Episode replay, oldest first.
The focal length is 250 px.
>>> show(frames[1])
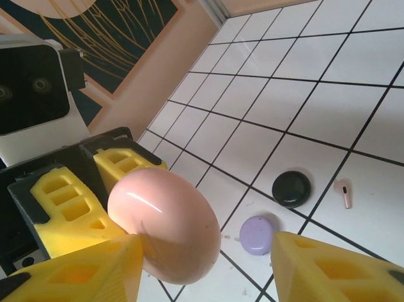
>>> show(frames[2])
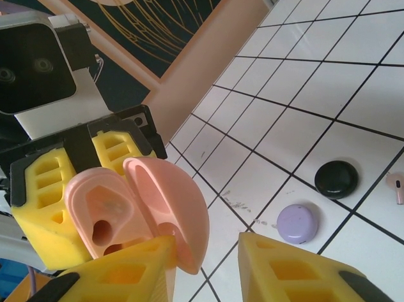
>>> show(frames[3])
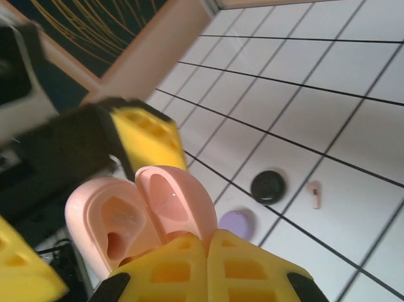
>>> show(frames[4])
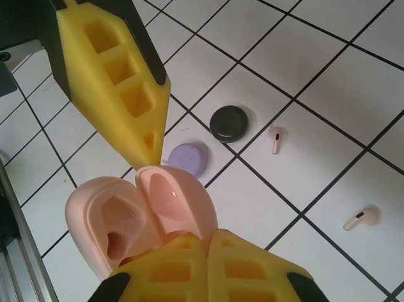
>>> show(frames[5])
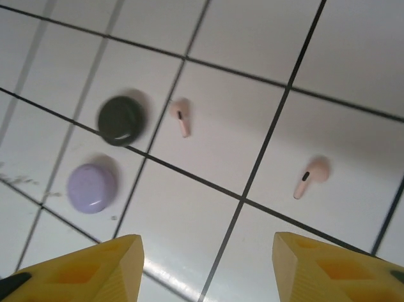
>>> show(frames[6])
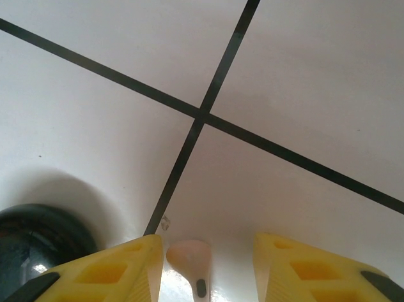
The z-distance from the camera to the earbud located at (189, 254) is 3.8 in.
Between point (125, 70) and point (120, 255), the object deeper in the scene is point (125, 70).
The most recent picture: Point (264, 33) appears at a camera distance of 3.4 in.
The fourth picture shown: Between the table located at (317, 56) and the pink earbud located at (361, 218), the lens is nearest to the pink earbud.
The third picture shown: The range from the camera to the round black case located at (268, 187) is 13.4 in.
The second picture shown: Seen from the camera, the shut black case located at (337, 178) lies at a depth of 11.7 in.
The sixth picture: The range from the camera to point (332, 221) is 3.6 in.
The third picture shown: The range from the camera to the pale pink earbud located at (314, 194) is 12.0 in.
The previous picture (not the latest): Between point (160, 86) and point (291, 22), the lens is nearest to point (291, 22).
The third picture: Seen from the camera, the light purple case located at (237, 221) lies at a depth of 13.2 in.
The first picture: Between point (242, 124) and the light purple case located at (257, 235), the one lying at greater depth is point (242, 124).
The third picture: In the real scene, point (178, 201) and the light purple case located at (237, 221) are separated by 10.8 in, point to point.
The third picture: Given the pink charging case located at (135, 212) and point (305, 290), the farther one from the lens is the pink charging case located at (135, 212).
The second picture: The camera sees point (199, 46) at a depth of 28.5 in.
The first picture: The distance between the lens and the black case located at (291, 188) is 12.4 in.
